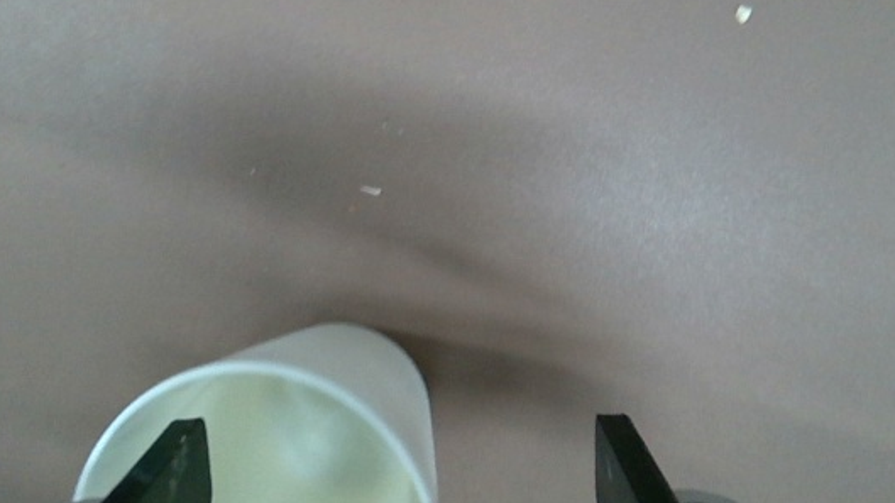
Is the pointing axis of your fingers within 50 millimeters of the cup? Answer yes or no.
Yes

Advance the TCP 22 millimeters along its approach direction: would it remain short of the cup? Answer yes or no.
Yes

